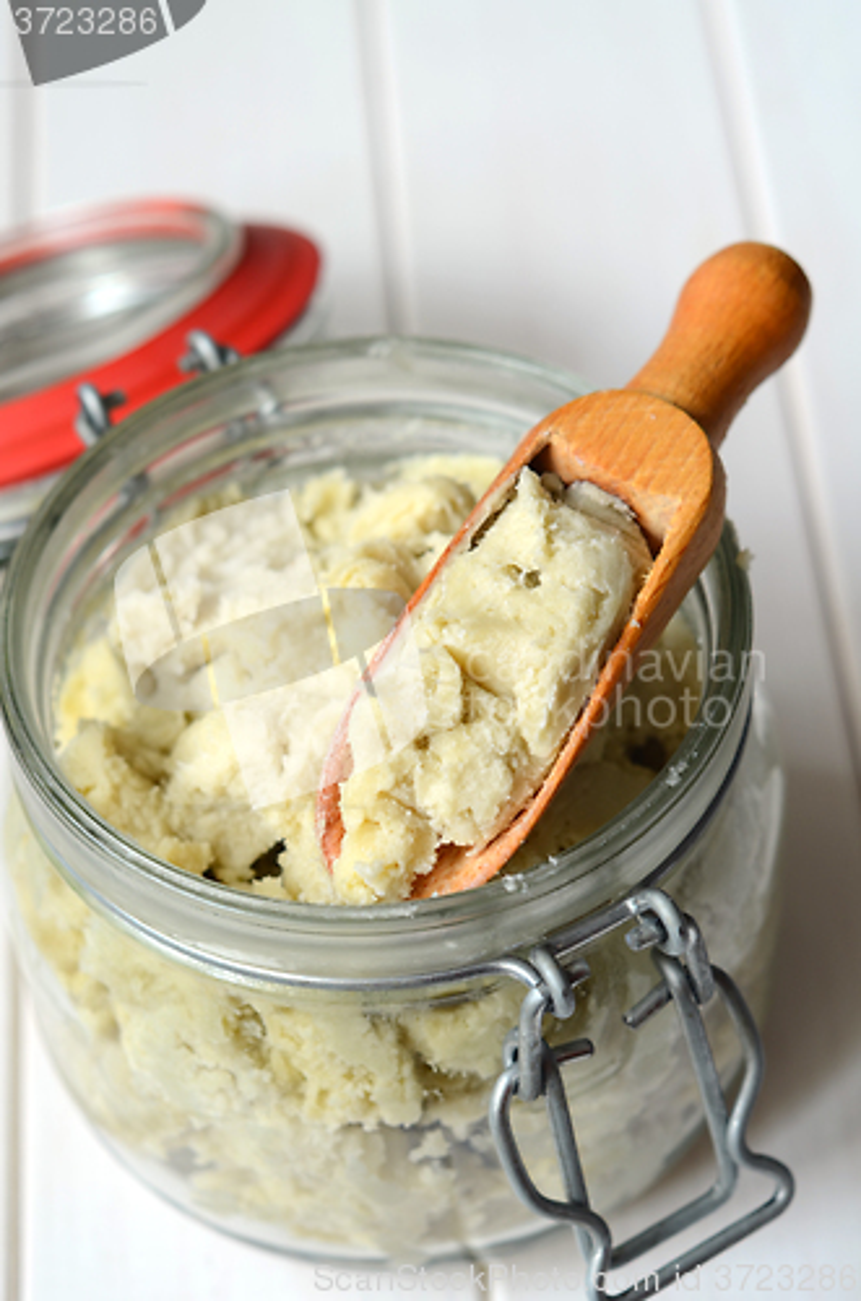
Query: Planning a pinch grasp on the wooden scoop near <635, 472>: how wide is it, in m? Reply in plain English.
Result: Around 0.030 metres, I'd say.
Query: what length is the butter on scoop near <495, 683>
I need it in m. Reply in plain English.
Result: It comes to about 0.062 metres.
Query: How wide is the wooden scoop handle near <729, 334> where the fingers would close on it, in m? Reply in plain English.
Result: Roughly 0.017 metres.
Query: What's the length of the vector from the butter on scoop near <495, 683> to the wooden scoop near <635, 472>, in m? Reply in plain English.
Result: 0.034 metres
